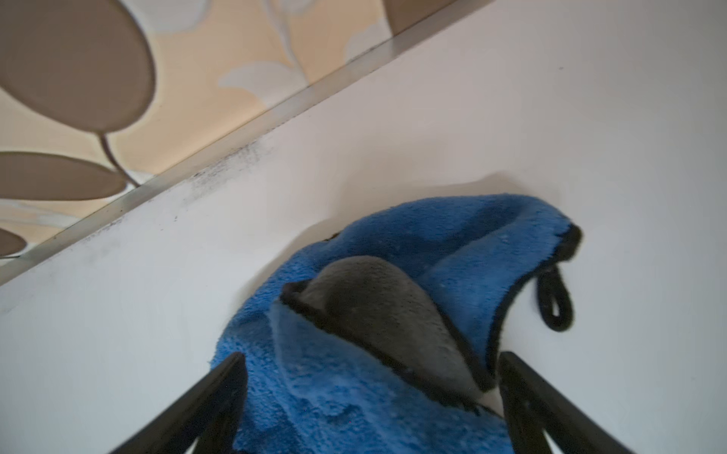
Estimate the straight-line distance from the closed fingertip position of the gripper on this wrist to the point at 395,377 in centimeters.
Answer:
2.5

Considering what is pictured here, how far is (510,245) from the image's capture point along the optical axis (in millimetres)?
140

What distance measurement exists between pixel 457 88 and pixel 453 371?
0.181m

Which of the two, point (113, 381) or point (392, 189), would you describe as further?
point (113, 381)

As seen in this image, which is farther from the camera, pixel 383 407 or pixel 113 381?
pixel 113 381

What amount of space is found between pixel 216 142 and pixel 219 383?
0.217 metres

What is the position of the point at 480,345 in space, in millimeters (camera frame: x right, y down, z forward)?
(65, 67, 148)

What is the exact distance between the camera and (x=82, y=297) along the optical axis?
9.25 inches

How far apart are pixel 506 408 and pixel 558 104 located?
0.599 ft

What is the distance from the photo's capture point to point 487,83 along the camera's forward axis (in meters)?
0.191

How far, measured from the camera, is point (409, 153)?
0.194 meters

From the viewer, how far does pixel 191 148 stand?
235 millimetres

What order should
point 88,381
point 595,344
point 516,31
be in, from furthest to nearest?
1. point 88,381
2. point 516,31
3. point 595,344

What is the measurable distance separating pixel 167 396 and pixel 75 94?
0.687 feet

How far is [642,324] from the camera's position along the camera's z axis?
0.483ft

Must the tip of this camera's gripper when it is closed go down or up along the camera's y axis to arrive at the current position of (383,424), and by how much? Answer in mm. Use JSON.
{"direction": "down", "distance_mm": 29}

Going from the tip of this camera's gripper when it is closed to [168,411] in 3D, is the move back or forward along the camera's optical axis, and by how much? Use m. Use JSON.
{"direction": "back", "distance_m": 0.022}

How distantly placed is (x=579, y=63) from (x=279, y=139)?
233 millimetres

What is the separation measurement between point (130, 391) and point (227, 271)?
12.0cm

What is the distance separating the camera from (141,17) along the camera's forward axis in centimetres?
14.6

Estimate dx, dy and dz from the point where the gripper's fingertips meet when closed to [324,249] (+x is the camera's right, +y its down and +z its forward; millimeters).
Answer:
(-30, -34, 75)

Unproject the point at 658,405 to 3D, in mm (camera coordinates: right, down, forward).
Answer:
(158, 94, 140)

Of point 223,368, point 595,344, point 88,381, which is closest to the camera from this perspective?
point 223,368

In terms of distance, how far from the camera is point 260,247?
0.206m

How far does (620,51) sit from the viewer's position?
0.573 feet

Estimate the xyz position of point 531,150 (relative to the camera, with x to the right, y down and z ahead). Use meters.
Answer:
(0.112, -0.046, 0.176)

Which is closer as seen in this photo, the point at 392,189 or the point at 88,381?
the point at 392,189
